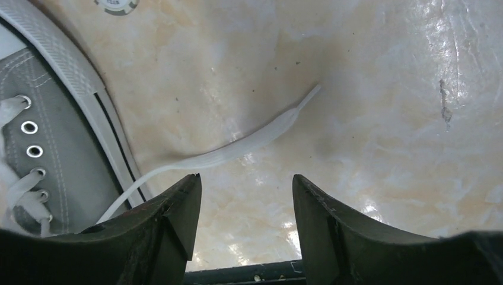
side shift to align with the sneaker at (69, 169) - Left 12.7cm
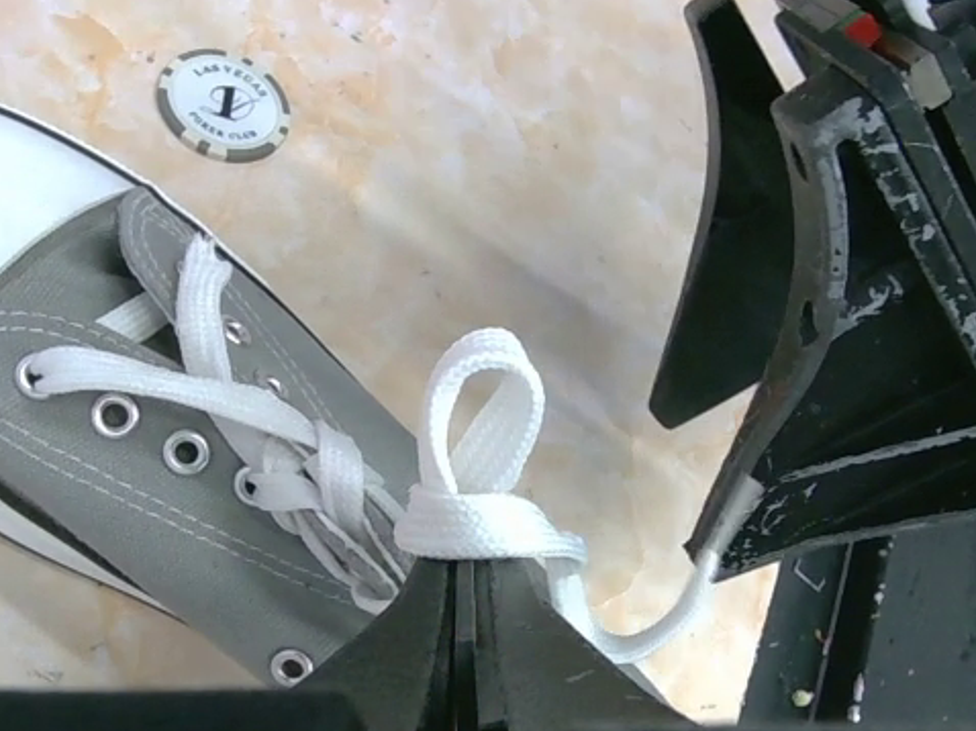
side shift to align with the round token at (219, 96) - Left 7.8cm
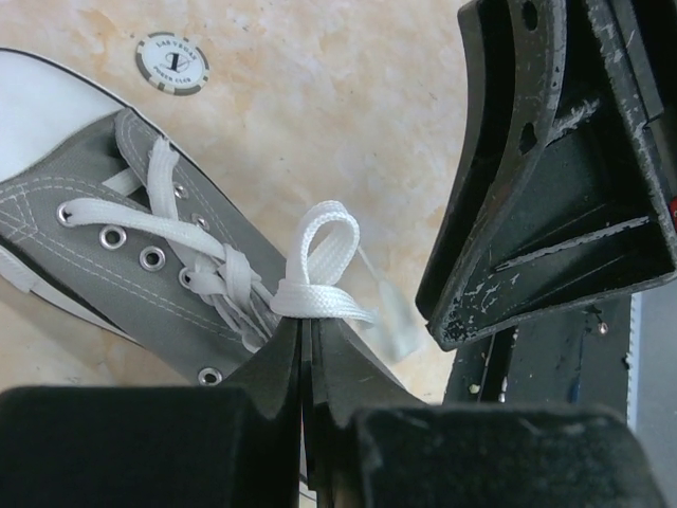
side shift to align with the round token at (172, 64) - Left 7.7cm
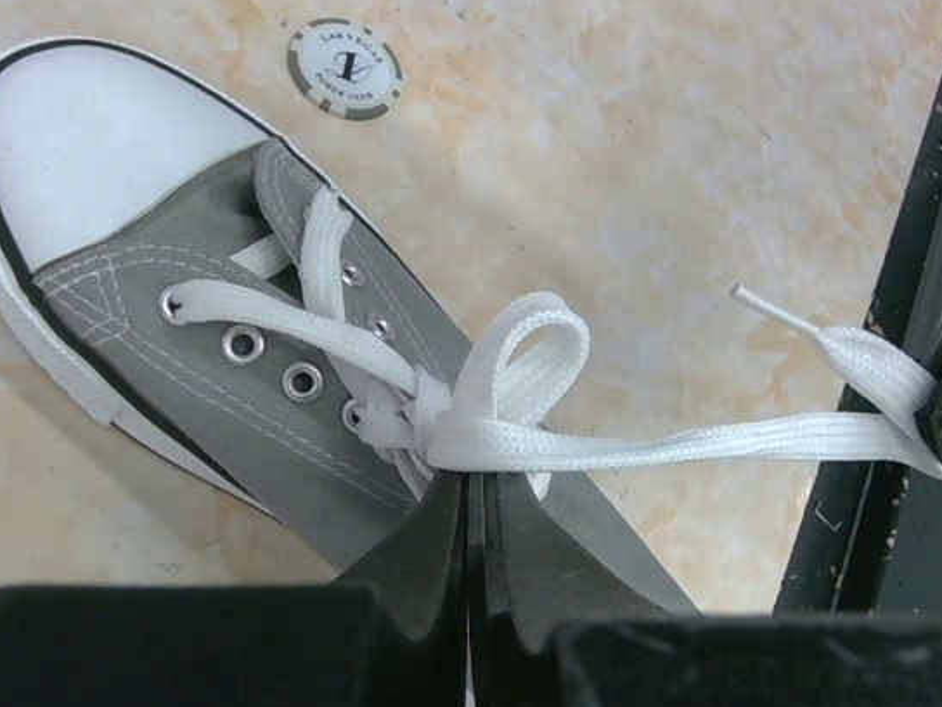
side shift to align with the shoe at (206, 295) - Left 5.9cm
